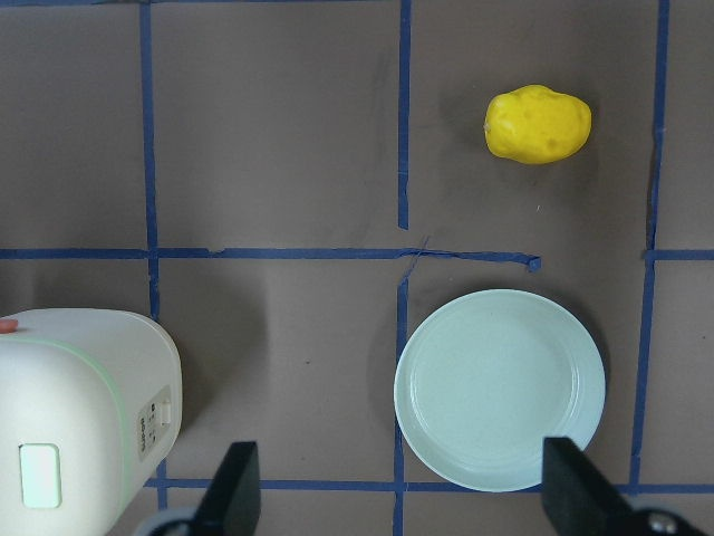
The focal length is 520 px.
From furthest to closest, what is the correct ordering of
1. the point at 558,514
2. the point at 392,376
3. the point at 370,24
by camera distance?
the point at 392,376 → the point at 370,24 → the point at 558,514

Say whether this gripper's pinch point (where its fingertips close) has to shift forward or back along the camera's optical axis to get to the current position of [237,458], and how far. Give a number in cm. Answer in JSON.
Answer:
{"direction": "back", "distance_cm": 2.4}

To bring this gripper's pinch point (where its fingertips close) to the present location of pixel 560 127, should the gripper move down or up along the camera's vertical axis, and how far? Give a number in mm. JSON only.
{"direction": "up", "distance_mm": 175}

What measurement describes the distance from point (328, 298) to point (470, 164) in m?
0.19

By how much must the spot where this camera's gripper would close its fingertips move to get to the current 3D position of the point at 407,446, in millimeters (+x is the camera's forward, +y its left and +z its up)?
(369, -34, -126)

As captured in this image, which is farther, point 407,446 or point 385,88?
point 407,446

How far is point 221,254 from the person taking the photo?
510 mm

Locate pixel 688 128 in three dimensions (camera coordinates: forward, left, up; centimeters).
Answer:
(48.6, -30.8, 12.8)

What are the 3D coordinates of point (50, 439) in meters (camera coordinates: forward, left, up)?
(0.341, 0.208, -0.116)

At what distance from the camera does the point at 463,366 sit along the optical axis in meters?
0.51

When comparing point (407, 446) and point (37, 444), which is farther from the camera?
point (407, 446)

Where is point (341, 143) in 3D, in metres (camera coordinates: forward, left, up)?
(0.495, 0.021, 0.116)

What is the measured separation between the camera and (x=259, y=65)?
0.49 m

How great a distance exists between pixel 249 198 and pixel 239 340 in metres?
0.14

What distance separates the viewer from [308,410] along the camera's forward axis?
1.729ft

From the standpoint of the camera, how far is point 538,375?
510 mm

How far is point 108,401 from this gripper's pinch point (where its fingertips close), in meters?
0.28

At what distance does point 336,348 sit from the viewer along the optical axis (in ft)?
1.70

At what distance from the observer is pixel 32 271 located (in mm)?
516

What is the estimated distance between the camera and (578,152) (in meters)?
0.49

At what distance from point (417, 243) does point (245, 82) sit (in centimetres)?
22.6

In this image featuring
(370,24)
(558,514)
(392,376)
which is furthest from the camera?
(392,376)

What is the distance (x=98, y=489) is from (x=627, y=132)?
1.747 feet

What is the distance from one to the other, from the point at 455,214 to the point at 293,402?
0.818 ft

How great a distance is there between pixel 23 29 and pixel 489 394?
1.879 ft

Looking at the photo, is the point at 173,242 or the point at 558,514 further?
the point at 173,242

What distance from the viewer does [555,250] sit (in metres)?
0.50
